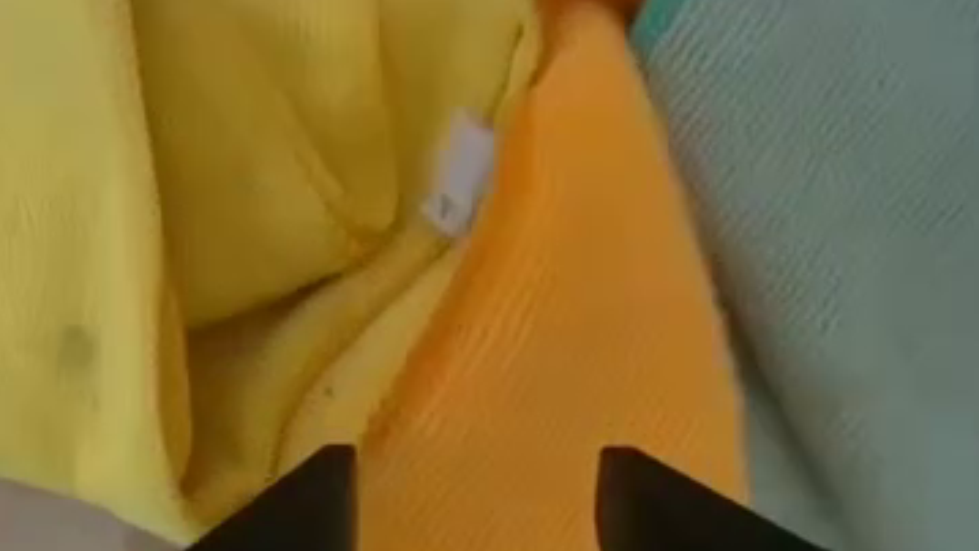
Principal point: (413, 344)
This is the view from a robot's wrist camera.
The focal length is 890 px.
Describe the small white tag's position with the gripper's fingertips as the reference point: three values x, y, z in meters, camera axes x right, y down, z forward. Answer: (0.000, -0.056, 0.056)
